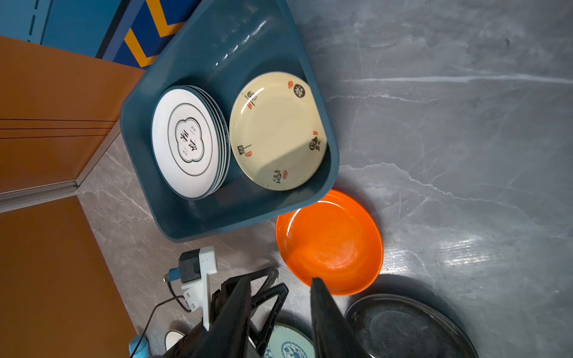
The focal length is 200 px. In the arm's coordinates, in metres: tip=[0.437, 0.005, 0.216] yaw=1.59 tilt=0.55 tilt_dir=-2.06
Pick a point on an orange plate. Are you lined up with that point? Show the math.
Orange plate: pixel (329, 237)
Going straight down, the gripper lands at: (349, 183)
Gap right in the picture ≈ -0.023 m
Gap up in the picture ≈ -0.080 m
Picture right, in the arm's axes = (cos(yaw), sin(yaw)) = (cos(1.59), sin(1.59)) = (-0.019, 1.000)
Picture up, in the arm's axes = (-sin(yaw), cos(yaw)) = (-1.000, -0.019)
Move = gap right * picture right + gap up * picture up = -0.023 * (-0.019, 1.000) + (-0.080) * (-1.000, -0.019) = (0.080, -0.021) m
Goal = tip + move = (0.437, 0.005) + (0.080, -0.021) = (0.517, -0.016) m
Distance to move = sqrt(0.080^2 + (-0.021)^2) = 0.083 m
Lined up (within 0.02 m)? 0.083 >= 0.02, so no
